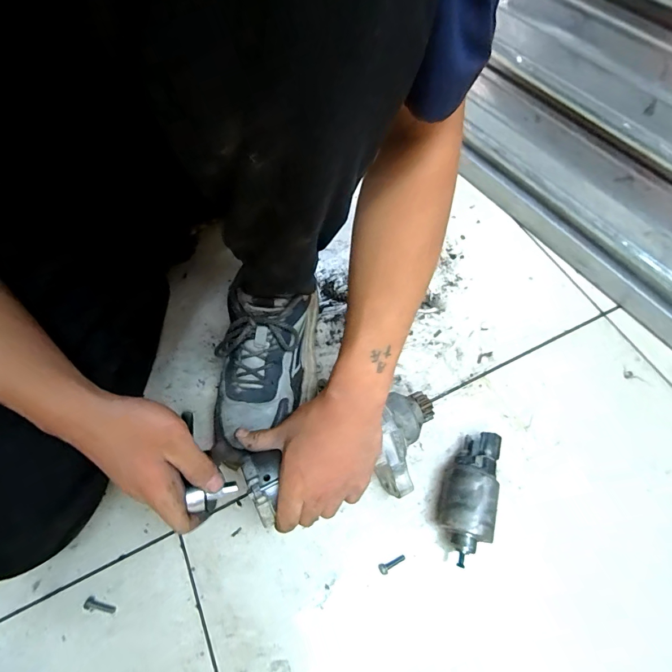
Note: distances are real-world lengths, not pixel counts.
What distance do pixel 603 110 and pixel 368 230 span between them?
1.216 feet

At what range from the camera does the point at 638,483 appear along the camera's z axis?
0.414m

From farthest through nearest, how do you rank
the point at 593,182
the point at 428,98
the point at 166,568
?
1. the point at 593,182
2. the point at 166,568
3. the point at 428,98

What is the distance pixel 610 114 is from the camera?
0.432 metres

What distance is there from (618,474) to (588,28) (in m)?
0.501

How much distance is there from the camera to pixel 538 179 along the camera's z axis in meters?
0.548

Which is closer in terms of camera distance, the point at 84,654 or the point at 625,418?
the point at 84,654

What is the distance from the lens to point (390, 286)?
296 millimetres

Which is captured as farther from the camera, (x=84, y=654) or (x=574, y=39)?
(x=574, y=39)

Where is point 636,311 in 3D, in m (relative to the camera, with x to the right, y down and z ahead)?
(0.420, -0.034, 0.515)

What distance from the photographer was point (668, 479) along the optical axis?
1.369ft

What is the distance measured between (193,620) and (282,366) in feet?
0.837

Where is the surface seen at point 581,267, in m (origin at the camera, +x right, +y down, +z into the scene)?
(0.366, -0.102, 0.548)

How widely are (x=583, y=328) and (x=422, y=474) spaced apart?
0.314 m

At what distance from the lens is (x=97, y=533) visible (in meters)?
0.383

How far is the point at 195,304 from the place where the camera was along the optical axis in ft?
1.679

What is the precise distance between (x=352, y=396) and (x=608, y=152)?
0.455 metres

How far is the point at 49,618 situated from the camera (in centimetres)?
34.7

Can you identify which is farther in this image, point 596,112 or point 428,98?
point 596,112

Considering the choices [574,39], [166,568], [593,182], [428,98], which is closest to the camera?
[428,98]

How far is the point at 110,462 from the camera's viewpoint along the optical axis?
0.269 m

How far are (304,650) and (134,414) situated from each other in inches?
10.64

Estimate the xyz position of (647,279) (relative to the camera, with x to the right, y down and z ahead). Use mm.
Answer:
(415, -76, 491)
